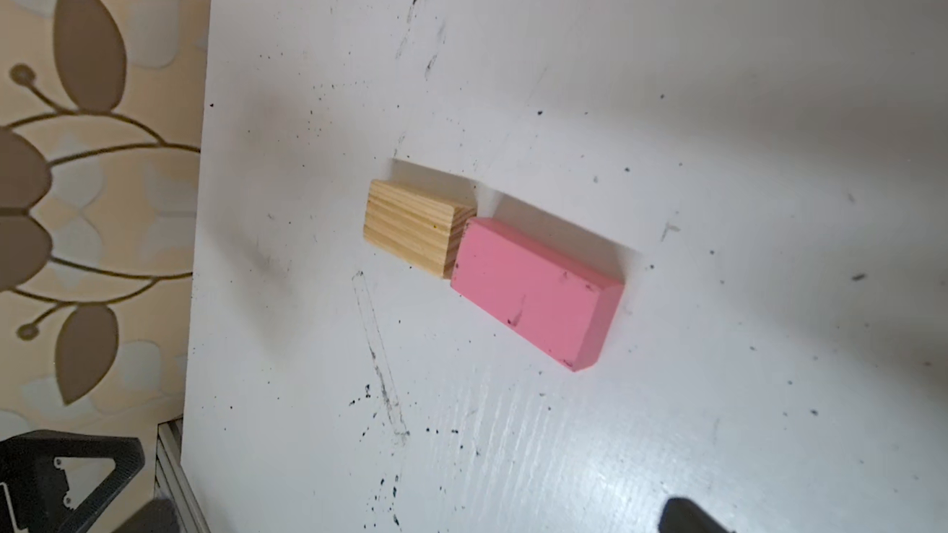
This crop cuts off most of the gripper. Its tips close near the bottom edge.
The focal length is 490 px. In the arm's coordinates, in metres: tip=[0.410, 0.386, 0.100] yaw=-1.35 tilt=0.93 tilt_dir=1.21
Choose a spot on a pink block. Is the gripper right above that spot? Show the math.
Pink block: pixel (535, 291)
Going straight down, the gripper lands at: (628, 423)
Error right in the image ≈ -0.024 m
Error up in the image ≈ 0.038 m
Image right, in the arm's axes = (cos(yaw), sin(yaw)) = (cos(-1.35), sin(-1.35)) = (0.219, -0.976)
Image up, in the arm's axes = (-sin(yaw), cos(yaw)) = (0.976, 0.219)
Move = error right · image right + error up · image up = -0.024 · (0.219, -0.976) + 0.038 · (0.976, 0.219) = (0.032, 0.032) m
New position = tip + move = (0.410, 0.386) + (0.032, 0.032) = (0.442, 0.418) m
Distance to move = √(0.032² + 0.032²) = 0.045 m
Lined up (within 0.02 m)? 0.045 ≥ 0.02, so no
